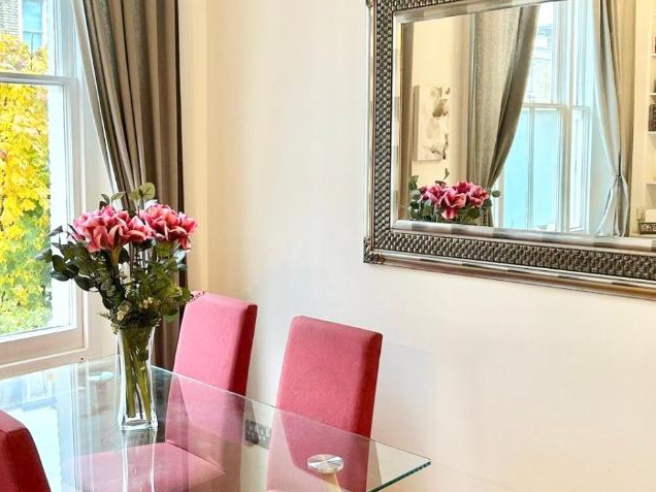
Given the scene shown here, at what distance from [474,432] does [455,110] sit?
38.6 inches

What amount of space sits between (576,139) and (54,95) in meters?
1.90

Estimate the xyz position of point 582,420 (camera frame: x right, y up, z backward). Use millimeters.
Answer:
(695, -477, -2318)

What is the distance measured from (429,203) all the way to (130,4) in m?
1.41

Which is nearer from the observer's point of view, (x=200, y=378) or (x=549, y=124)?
(x=549, y=124)

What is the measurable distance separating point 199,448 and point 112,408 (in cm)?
42

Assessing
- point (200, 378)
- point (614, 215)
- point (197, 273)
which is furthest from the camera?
point (197, 273)

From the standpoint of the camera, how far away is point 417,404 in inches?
107

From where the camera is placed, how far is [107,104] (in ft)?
10.0

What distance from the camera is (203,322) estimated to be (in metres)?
2.85

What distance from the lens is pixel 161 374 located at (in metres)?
2.75

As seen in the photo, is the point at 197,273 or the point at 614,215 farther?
the point at 197,273

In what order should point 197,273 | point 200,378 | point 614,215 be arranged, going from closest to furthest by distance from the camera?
point 614,215 → point 200,378 → point 197,273

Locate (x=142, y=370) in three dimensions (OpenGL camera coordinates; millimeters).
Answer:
(-516, -348, -2289)

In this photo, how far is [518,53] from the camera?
235 centimetres

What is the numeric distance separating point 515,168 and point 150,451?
127 cm

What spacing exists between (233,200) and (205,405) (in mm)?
1043

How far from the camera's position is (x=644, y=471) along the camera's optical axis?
7.25 ft

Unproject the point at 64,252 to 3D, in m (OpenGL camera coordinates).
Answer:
(-0.68, -0.02, -2.11)

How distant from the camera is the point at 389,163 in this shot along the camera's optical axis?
2.69 meters

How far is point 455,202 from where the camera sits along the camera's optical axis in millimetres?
2540

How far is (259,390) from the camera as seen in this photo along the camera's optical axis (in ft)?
10.7

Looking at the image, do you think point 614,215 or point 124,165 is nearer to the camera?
point 614,215
